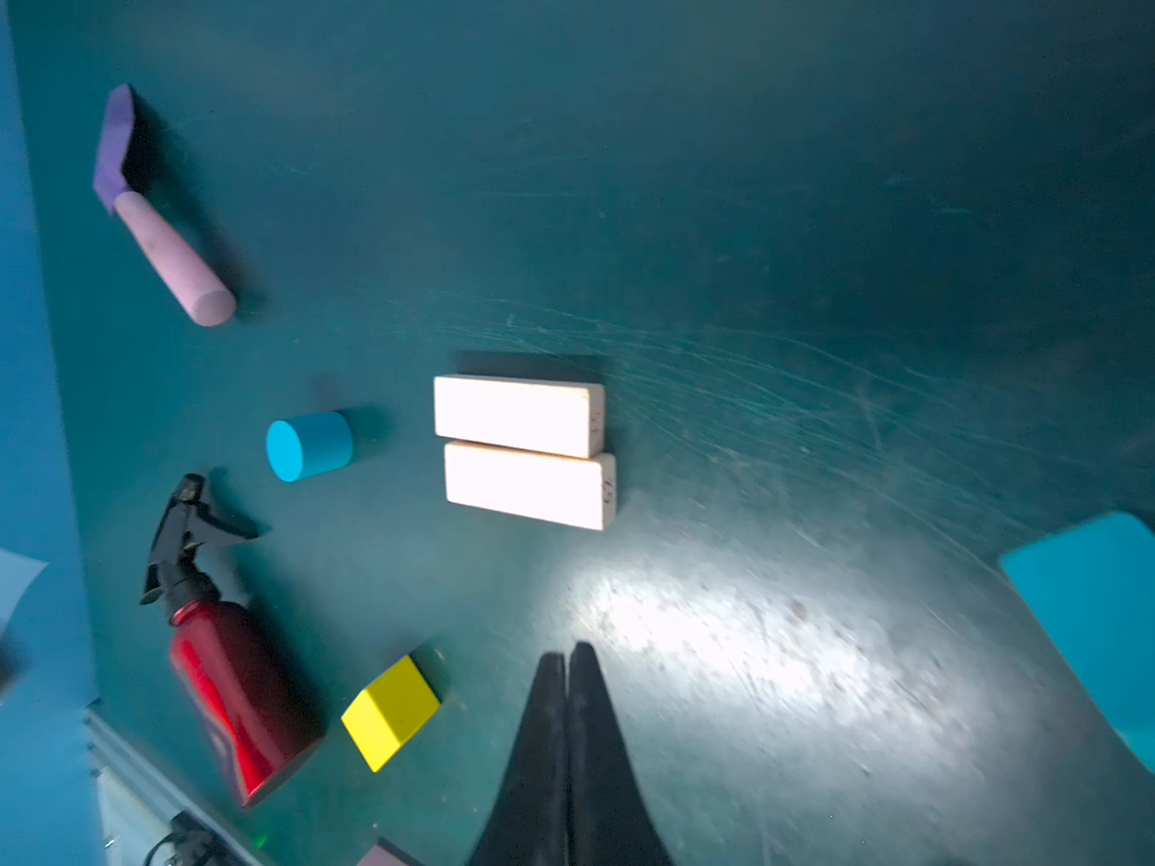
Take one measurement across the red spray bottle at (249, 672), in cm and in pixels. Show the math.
True span ≈ 18.5 cm
Opposite edges: (167, 506), (296, 768)
Span in pixels = √((296 - 167)² + (768 - 506)²) = 292 px
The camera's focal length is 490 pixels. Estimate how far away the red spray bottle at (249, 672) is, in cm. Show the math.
Depth = focal length · true span / span in pixels = 490 · 18.5 / 292 = 31.0 cm
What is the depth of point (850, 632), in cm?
15.6
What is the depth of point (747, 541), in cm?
16.8
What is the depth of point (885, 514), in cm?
14.8
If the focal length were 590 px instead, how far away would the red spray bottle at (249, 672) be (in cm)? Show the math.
Depth = focal length · true span / span in pixels = 590 · 18.5 / 292 = 37.4 cm
